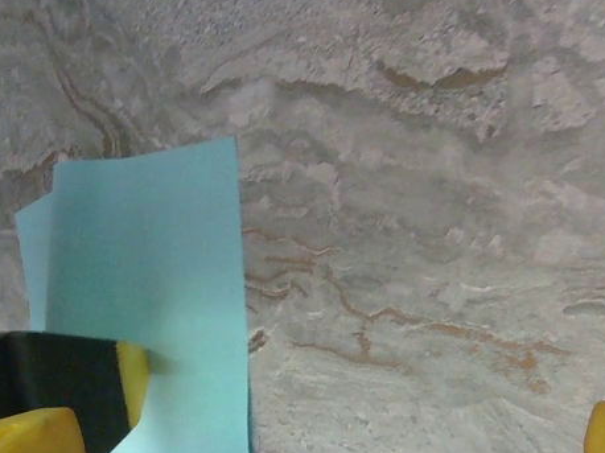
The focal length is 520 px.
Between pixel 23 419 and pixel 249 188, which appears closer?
pixel 23 419

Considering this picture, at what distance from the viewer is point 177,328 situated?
225 millimetres

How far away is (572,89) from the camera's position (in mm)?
127

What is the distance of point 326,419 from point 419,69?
0.120 meters

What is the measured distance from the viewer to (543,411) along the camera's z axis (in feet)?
0.440

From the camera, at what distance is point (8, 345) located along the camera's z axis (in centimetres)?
17.4

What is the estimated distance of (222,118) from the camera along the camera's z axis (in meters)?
0.203

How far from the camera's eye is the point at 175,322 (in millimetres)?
226

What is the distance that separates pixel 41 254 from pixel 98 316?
0.062 meters

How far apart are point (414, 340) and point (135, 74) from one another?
0.557ft

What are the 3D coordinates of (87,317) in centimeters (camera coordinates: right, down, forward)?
(-10.9, 4.7, 26.7)

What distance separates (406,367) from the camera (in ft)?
0.520

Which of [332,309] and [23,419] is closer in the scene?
[23,419]

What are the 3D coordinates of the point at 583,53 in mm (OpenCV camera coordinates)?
(70, -43, 126)

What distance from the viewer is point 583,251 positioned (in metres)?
0.127

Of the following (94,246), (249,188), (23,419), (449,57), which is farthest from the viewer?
(94,246)

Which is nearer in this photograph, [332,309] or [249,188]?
[332,309]

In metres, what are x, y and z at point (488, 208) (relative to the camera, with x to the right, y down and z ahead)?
(0.052, -0.005, 0.142)

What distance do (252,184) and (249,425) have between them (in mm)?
94

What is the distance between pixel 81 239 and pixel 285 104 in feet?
0.474

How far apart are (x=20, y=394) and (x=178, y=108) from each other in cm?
12.1

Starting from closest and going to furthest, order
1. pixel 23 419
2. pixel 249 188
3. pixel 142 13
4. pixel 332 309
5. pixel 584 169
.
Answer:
pixel 23 419
pixel 584 169
pixel 332 309
pixel 249 188
pixel 142 13

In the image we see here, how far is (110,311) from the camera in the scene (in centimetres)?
25.5
